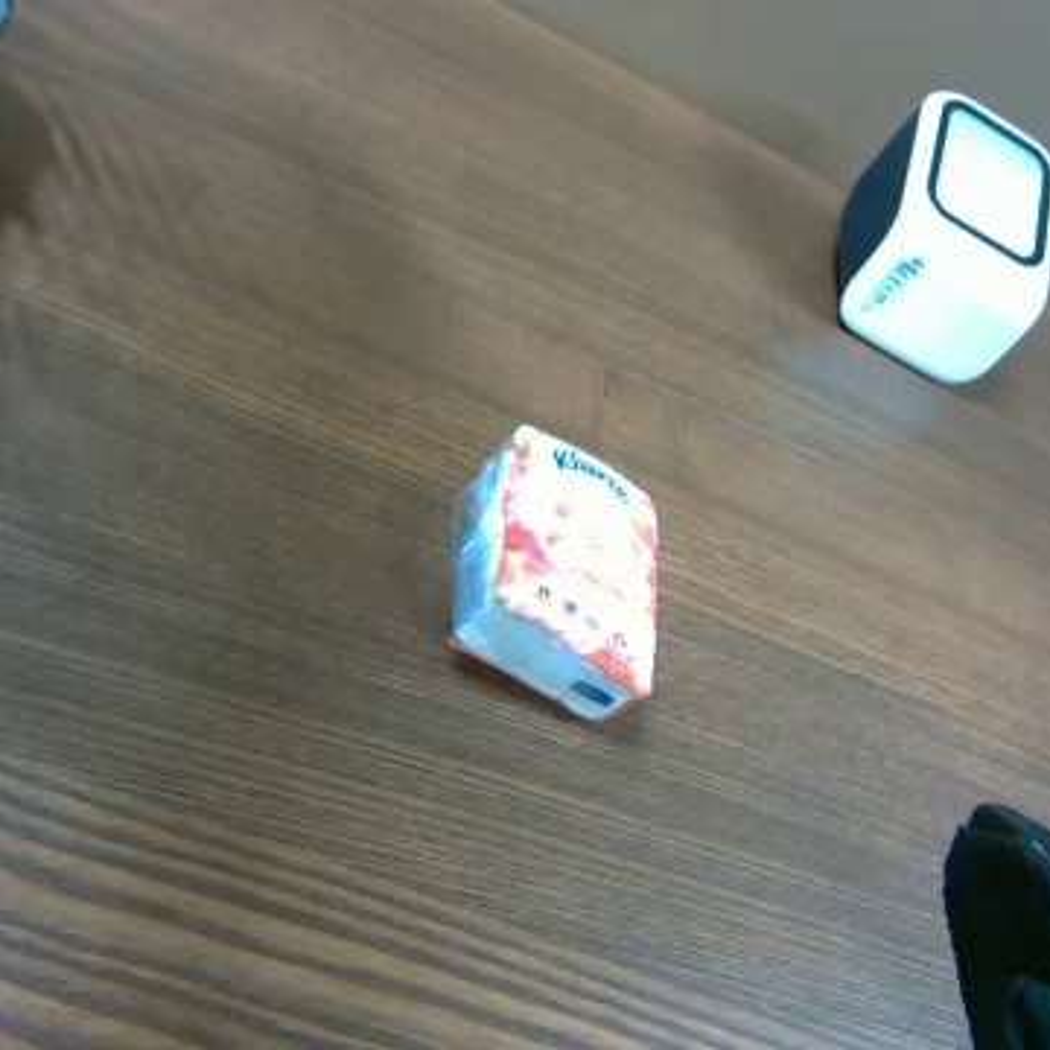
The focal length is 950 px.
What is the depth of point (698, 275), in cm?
44.6
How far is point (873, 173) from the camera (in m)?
0.509
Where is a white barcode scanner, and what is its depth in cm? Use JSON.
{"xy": [952, 205], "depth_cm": 45.0}
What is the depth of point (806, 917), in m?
0.263
